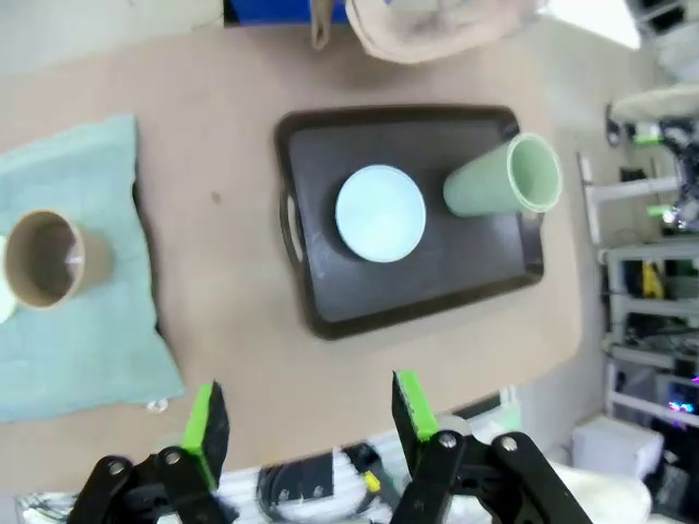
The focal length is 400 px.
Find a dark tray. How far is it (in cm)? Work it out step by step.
Position in the image: (460, 273)
Edge pixels: (381, 107), (435, 311)
Span in the image = √((435 - 381)² + (311 - 107)²) = 211 px
Physical span ≈ 29.0 cm
Depth = focal length × physical span / span in the image = 400 × 29.0 / 211 = 55.0 cm
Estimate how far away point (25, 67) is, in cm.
102.6
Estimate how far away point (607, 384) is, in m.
1.883
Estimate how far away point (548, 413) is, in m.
1.747
